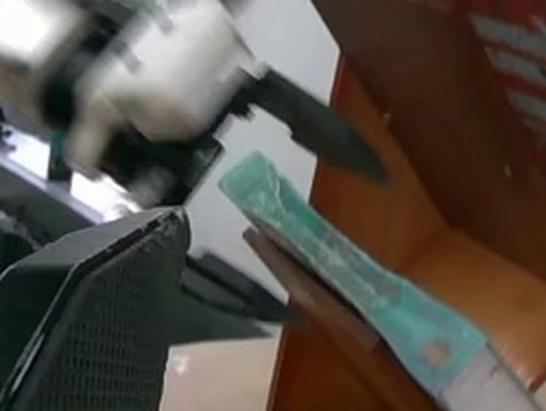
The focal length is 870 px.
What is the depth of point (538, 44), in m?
0.378
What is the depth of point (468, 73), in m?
0.445
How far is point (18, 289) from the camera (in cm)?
7.5
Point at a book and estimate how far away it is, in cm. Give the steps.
Location: (440, 346)
Opposite edges: (400, 361), (452, 311)
Apparent size = √((452 - 400)² + (361 - 311)²) = 72 px
Actual size ≈ 3.1 cm
Depth = focal length × actual size / apparent size = 870 × 3.1 / 72 = 37.5 cm
